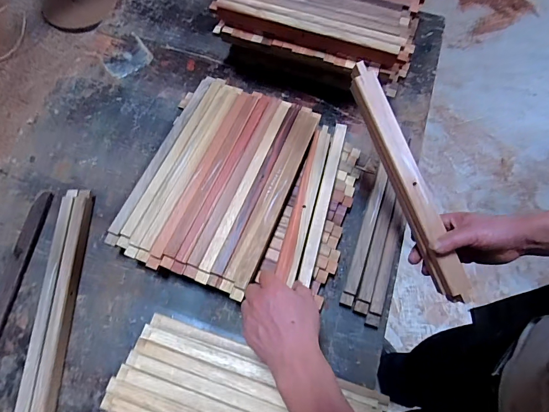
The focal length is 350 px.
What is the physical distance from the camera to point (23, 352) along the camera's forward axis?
53.6 cm

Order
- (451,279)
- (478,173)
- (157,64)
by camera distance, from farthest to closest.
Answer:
(478,173) > (157,64) > (451,279)

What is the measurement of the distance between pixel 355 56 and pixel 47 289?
0.647 meters

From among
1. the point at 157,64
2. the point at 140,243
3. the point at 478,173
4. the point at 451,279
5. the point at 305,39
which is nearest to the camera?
the point at 451,279

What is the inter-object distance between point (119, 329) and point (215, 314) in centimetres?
15.2

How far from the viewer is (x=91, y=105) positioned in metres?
0.729

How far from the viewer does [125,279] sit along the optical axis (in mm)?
577

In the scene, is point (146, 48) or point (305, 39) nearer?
point (305, 39)

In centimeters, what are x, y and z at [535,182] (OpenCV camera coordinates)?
(111.9, -10.1, 148.7)

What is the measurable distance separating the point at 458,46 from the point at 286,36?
1623mm

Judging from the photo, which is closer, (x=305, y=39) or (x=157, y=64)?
(x=305, y=39)

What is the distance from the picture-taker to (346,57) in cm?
62.4

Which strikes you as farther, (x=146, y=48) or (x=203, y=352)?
(x=146, y=48)

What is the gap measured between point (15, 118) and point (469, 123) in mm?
2138

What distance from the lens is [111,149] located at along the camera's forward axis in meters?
0.682

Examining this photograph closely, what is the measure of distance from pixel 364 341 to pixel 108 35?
83.7 cm

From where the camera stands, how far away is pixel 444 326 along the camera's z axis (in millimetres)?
1213

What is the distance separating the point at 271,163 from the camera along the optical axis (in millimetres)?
601

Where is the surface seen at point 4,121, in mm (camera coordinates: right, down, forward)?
(-1274, -398, 1638)

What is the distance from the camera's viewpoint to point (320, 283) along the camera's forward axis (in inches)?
21.87

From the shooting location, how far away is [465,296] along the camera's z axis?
48.6 cm

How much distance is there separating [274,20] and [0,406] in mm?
750

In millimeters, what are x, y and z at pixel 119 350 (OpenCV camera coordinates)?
(-239, 222, 536)
